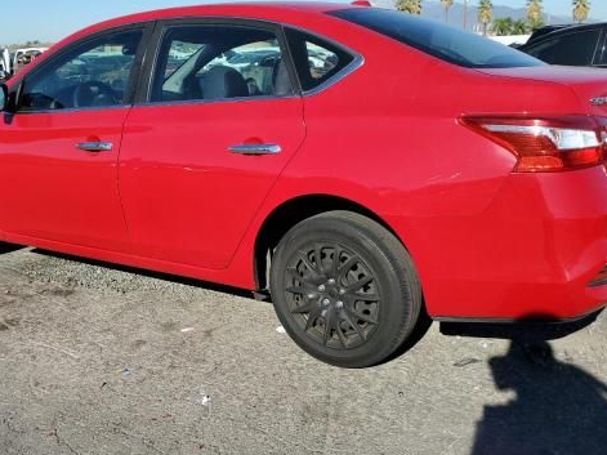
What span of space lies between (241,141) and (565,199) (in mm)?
1422

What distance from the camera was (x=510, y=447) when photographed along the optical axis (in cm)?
261

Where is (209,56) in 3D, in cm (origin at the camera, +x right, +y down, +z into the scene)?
(-49, -89, 353)

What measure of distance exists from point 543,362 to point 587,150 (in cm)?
108

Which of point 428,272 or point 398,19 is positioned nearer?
point 428,272

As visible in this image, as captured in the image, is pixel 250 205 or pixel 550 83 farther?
pixel 250 205

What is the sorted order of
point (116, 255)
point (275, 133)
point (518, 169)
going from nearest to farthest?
point (518, 169) < point (275, 133) < point (116, 255)

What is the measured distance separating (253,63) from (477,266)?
149 cm

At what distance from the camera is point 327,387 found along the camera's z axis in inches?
120

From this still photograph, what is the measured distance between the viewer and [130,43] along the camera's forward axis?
377cm

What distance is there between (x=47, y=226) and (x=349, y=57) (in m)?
2.15

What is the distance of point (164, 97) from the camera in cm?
357

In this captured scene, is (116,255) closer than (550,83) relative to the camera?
No

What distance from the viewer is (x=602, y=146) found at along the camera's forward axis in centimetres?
270

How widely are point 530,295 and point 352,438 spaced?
88 cm

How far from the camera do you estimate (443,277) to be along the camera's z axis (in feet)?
9.33

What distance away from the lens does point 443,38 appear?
3.44 metres

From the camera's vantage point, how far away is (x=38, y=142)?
3957 mm

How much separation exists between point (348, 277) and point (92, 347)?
4.50 ft

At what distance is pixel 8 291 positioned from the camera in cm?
421

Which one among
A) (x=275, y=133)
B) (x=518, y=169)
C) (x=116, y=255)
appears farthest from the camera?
(x=116, y=255)

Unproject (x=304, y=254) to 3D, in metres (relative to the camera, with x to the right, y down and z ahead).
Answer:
(0.00, 0.12, 3.17)

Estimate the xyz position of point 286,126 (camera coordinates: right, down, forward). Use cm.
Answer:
(-8, -45, 309)
